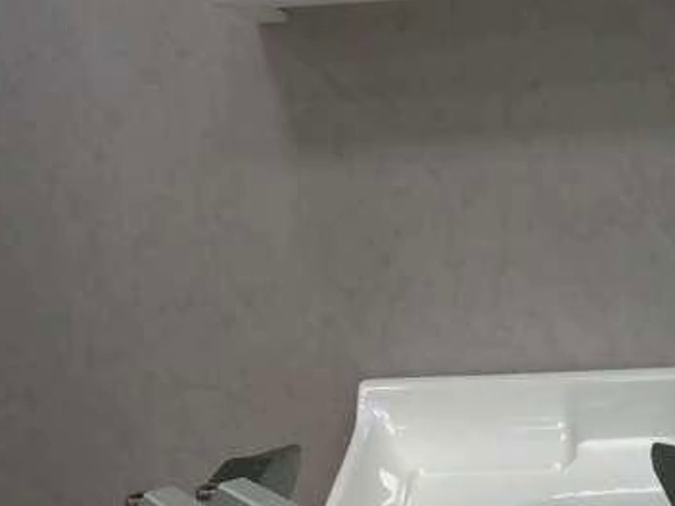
How far does the camera sit from the spot at [507, 219], in cm? Number only.
Answer: 73.0
how far the spot at [628, 45] from the spot at [390, 23]
(in cm) Number only.
Answer: 22.3
Is the spot at [628, 45] out past 100 cm from the camera? (Y/N)
Answer: N
how far away is the spot at [256, 265] from the camera in this shot
(in cm) Number only.
Answer: 78.4
